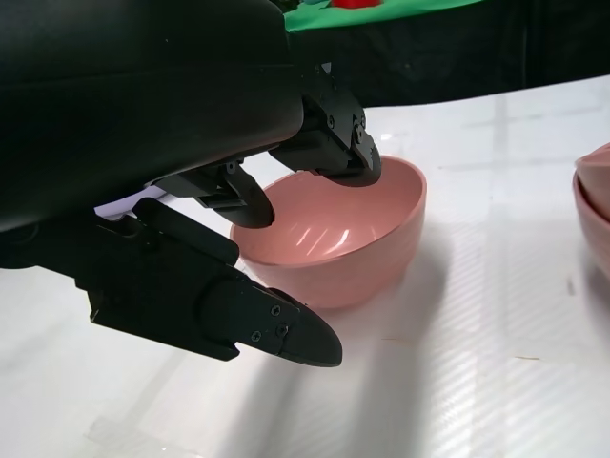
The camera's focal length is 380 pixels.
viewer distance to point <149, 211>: 9.8 cm
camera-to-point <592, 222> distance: 15.8 cm
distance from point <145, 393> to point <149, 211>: 16.4 cm
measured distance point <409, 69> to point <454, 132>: 40.3 cm
